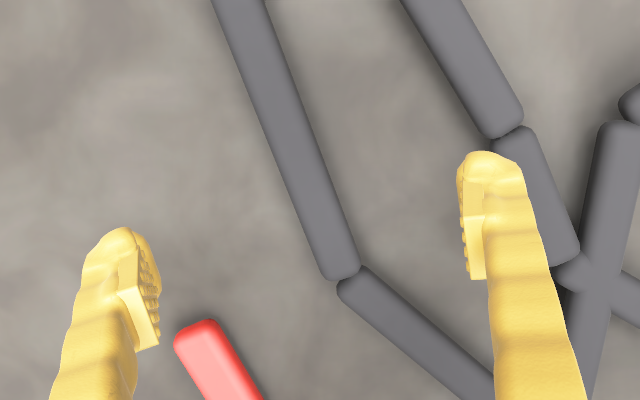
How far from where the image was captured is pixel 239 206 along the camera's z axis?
0.21m

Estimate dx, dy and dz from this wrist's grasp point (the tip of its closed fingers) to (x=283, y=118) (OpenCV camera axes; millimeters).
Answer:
(-7, -35, 8)

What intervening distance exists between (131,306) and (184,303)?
91 millimetres

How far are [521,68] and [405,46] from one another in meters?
0.04

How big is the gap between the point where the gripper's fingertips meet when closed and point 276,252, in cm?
4.8

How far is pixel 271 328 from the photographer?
229mm

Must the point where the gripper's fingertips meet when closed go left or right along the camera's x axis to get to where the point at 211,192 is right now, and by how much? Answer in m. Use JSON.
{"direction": "left", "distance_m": 0.037}

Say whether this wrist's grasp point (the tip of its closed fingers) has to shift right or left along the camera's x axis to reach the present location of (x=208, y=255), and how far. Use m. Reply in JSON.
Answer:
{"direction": "left", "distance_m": 0.040}

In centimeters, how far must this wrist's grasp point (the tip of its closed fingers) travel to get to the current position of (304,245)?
4.5

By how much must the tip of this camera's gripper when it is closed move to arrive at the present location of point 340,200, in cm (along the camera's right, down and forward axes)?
(1.3, -0.8, 3.7)

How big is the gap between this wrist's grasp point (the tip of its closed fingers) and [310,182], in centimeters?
2.0

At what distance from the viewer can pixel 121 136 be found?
205mm

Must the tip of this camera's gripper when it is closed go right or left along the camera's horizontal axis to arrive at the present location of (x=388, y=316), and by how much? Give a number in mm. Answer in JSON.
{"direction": "right", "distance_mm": 30}

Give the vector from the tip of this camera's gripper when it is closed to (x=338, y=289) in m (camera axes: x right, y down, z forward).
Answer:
(0.012, 0.026, 0.030)

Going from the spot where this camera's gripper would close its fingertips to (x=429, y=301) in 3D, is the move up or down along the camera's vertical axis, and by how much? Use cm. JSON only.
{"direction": "down", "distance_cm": 3.4}

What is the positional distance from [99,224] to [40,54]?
6.7 cm

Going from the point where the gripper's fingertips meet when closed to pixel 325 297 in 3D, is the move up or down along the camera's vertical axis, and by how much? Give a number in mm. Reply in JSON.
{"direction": "down", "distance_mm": 32}

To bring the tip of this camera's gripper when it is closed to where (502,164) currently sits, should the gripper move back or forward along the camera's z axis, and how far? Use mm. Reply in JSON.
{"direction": "back", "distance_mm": 20}

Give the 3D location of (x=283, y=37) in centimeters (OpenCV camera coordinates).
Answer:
(-1.3, -5.8, 19.3)

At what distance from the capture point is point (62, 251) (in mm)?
221
